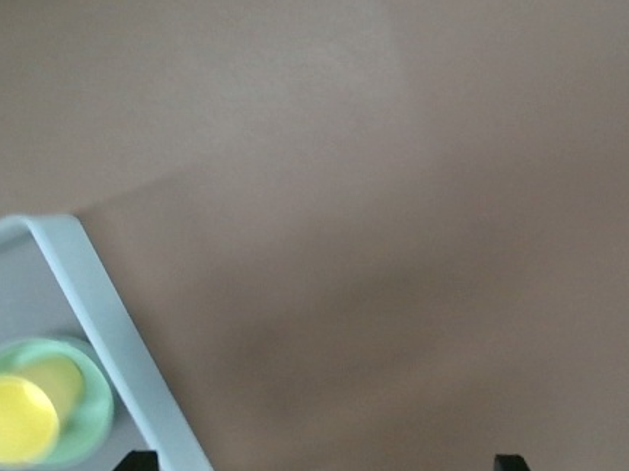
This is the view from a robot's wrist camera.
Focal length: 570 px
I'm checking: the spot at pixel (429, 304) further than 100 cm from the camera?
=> Nope.
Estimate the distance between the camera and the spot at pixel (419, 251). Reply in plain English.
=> The spot at pixel (419, 251) appears at a camera distance of 55.9 cm.
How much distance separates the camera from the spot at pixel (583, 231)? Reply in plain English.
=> The depth of the spot at pixel (583, 231) is 55.9 cm.
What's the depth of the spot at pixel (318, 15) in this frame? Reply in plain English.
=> The spot at pixel (318, 15) sits 52.4 cm from the camera.
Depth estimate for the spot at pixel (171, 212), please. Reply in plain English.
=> The spot at pixel (171, 212) appears at a camera distance of 55.0 cm.
